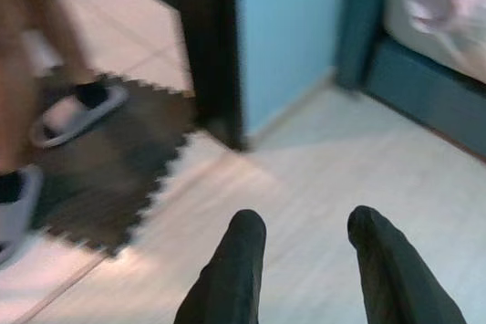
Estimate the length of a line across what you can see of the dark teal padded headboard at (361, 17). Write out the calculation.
True span ≈ 11.1 cm
Endpoints: (343, 14), (382, 21)
Span in pixels = sqrt((382 - 343)^2 + (21 - 14)^2) = 40 px
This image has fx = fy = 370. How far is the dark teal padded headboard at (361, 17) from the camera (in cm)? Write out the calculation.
Depth = focal length * true span / span in pixels = 370 * 11.1 / 40 = 102.7 cm
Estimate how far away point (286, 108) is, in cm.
108.2
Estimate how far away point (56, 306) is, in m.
0.776
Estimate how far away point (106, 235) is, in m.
0.863
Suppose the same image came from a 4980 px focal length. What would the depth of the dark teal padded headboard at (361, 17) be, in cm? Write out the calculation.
Depth = focal length * true span / span in pixels = 4980 * 11.1 / 40 = 1382.0 cm
